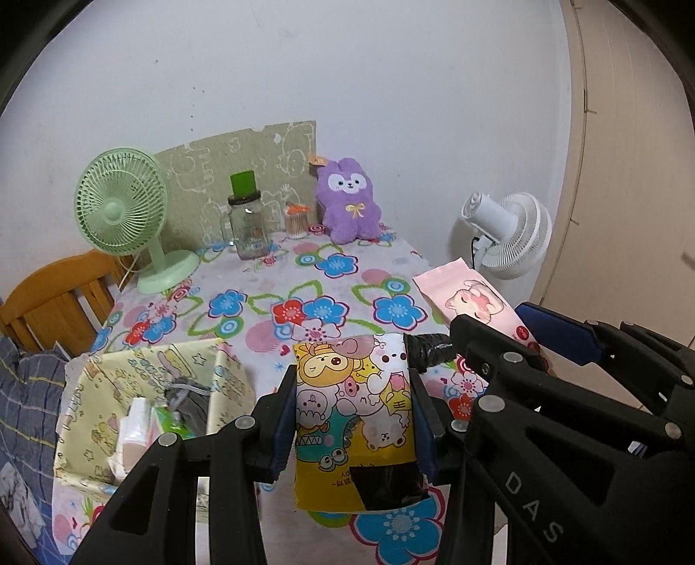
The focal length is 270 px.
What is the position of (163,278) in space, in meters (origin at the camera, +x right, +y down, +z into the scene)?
(-0.400, -0.055, 0.472)

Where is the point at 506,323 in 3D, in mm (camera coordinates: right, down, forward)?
(81, 10, 122)

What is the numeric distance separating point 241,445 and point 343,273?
1.425ft

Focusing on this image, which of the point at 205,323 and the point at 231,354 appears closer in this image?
the point at 231,354

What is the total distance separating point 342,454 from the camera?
0.280ft

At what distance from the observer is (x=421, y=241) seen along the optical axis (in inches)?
32.90

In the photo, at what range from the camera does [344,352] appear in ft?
0.355

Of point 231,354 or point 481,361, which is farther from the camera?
point 231,354

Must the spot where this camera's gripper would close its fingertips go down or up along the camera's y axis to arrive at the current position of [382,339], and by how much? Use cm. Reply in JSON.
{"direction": "up", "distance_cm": 2.0}

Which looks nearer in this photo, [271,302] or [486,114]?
[271,302]

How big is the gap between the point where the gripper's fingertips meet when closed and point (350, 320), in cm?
25.6

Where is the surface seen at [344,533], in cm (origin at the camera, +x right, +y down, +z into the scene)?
(-0.5, 19.7, 16.7)

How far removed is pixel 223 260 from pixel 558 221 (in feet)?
4.281

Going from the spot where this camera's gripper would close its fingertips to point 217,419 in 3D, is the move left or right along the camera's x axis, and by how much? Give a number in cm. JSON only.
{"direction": "left", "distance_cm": 9.5}

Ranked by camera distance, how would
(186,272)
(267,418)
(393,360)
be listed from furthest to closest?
1. (186,272)
2. (393,360)
3. (267,418)

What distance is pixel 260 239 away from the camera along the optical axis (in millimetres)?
534

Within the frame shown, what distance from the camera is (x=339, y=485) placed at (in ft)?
0.264

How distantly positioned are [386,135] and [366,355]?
0.684m

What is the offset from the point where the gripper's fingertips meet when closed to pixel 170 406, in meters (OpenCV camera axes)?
(-0.163, 0.058, 0.058)

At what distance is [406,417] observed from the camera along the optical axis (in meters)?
0.092

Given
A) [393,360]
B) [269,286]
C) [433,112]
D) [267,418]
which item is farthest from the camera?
[433,112]

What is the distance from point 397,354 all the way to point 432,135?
2.476ft

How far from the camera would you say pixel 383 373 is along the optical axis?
4.04 inches

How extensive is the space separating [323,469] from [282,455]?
1.9 cm

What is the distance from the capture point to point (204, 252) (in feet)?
1.976

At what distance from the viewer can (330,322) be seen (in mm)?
384

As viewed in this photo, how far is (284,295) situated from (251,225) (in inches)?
7.27
